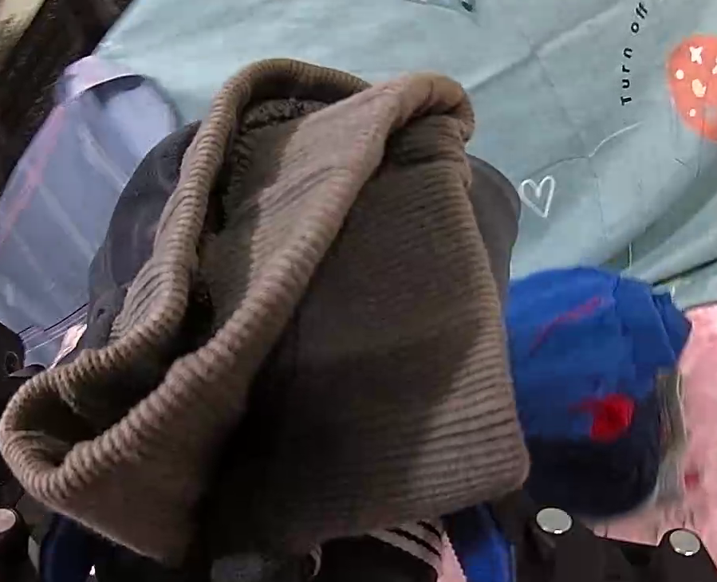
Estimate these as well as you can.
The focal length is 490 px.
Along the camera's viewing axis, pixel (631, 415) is 31.1 centimetres out.
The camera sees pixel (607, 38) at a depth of 39.1 centimetres.
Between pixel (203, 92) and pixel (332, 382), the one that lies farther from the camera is pixel (203, 92).
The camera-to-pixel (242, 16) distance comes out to 53.0 centimetres.
